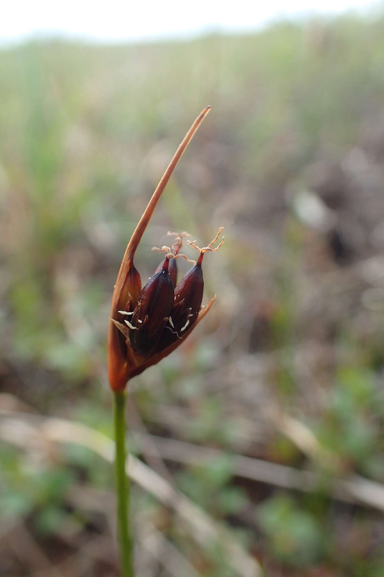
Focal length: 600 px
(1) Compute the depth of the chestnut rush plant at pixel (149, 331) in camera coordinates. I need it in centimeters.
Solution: I'd say 4 centimeters.
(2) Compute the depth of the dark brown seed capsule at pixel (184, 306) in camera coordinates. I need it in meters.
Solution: I'd estimate 0.05 meters.
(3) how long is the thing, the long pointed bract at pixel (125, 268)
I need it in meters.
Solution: It's 0.02 meters long.
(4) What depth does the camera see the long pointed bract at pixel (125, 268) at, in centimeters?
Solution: Estimated at 4 centimeters.
